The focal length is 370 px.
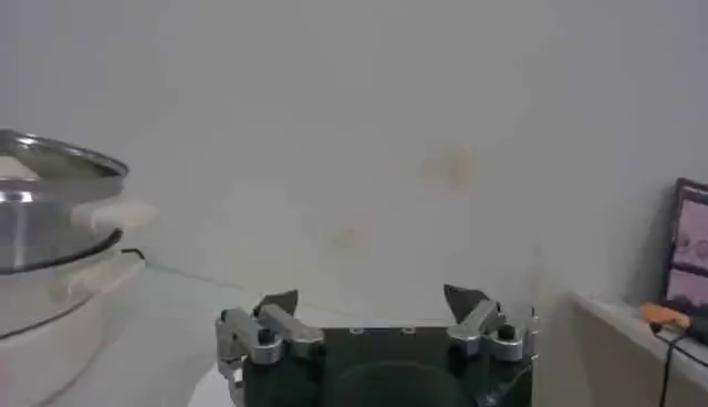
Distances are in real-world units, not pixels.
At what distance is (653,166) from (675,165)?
41mm

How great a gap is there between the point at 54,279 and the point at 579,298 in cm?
78.1

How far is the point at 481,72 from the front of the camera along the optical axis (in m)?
0.633

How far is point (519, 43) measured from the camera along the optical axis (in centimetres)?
62.7

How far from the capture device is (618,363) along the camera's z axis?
0.711m

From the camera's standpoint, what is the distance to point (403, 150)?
653 millimetres

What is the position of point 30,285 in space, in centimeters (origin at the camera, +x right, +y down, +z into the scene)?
(-26.7, 6.1, 29.5)

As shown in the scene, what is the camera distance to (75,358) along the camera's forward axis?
1.211 ft

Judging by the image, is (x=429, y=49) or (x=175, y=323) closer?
(x=175, y=323)

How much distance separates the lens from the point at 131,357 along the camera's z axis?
1.450 ft

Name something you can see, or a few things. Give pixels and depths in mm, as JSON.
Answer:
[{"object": "steamer", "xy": [50, 216], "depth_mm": 297}]

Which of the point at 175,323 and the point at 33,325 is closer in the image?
the point at 33,325

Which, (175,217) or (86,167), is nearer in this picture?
(86,167)

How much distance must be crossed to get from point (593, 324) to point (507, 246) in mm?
236

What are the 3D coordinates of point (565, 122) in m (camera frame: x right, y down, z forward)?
(0.369, -0.157, 0.648)

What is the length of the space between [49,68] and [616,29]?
39.05 inches

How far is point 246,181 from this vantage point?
0.663 metres

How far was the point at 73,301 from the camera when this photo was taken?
33.5 cm
